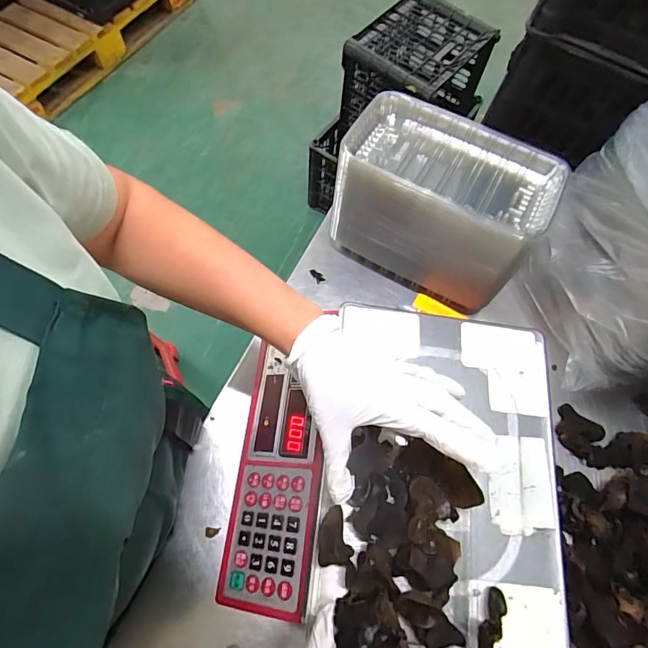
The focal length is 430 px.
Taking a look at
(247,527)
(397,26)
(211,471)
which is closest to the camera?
(247,527)

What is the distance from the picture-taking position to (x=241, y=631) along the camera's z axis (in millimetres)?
438

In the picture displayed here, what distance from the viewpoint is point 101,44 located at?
169.6 centimetres

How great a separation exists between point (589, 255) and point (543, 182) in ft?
0.34

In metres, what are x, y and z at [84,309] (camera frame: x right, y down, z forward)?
(-0.132, -0.008, 0.239)

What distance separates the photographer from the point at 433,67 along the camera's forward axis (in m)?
1.18

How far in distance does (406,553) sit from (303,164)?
1.49 metres

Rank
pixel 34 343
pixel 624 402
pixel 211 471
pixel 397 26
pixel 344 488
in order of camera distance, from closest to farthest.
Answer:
pixel 34 343, pixel 344 488, pixel 211 471, pixel 624 402, pixel 397 26

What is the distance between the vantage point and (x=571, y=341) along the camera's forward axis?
56.7cm

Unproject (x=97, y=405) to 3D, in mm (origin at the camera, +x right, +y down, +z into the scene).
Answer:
(-124, 45, 239)

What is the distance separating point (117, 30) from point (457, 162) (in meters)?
1.84

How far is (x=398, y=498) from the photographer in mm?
362

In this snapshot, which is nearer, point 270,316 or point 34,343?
point 34,343

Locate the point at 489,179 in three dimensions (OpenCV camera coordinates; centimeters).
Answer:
(19.5, -17.1, 51.4)

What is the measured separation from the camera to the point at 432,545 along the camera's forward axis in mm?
345

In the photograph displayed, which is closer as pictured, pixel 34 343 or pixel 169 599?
pixel 34 343

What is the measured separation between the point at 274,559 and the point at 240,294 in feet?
0.82

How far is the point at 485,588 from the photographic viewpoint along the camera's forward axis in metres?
0.37

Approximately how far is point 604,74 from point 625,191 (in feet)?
0.68

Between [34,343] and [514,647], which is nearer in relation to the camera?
[34,343]

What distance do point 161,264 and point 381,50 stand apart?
3.802 ft

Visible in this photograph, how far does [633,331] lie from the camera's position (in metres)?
0.45

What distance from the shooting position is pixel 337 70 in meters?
1.74
